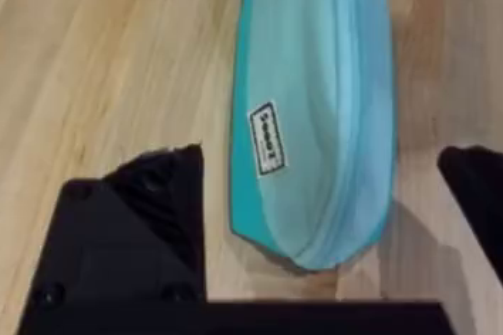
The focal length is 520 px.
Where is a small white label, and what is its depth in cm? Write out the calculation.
Location: (262, 117)
Endpoints: (261, 105), (272, 171)
Span in the image = √((272 - 261)² + (171 - 105)²) = 67 px
True span ≈ 3.1 cm
Distance from the camera = focal length × true span / span in the image = 520 × 3.1 / 67 = 24.1 cm
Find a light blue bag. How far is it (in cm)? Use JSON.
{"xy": [313, 91], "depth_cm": 20.5}
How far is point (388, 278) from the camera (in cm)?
25.9
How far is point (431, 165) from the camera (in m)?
0.285
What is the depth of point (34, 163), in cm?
28.3
